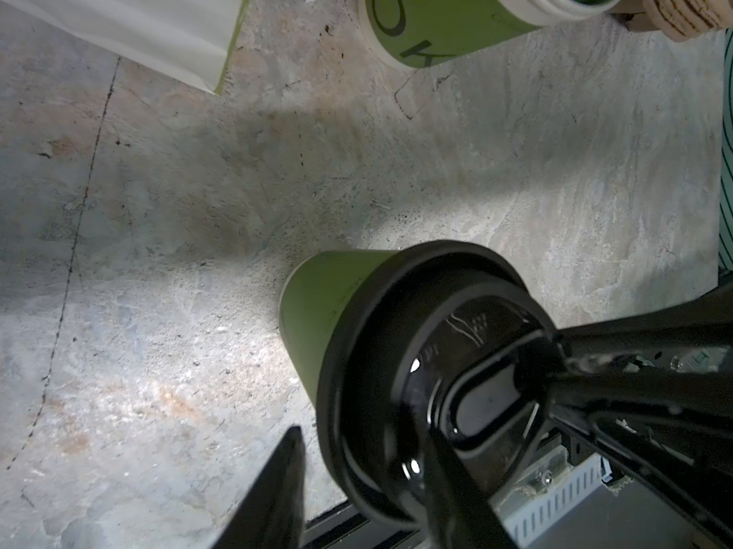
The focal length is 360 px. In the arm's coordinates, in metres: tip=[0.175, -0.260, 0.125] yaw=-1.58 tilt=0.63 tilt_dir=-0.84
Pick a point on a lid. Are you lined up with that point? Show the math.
Lid: at (412, 331)
Spot straight below the gripper: (364, 439)
Offset right in the image ≈ 0.014 m
Offset up in the image ≈ 0.025 m
Image right, in the arm's axes = (cos(yaw), sin(yaw)) = (cos(-1.58), sin(-1.58)) = (-0.009, -1.000)
Image up, in the arm's axes = (-sin(yaw), cos(yaw)) = (1.000, -0.009)
Move = offset right × image right + offset up × image up = 0.014 × (-0.009, -1.000) + 0.025 × (1.000, -0.009) = (0.025, -0.014) m
Target = tip + move = (0.175, -0.260) + (0.025, -0.014) = (0.200, -0.274) m
Length of the move = √(0.025² + (-0.014)²) = 0.029 m
Lined up (within 0.02 m)? 0.029 ≥ 0.02, so no
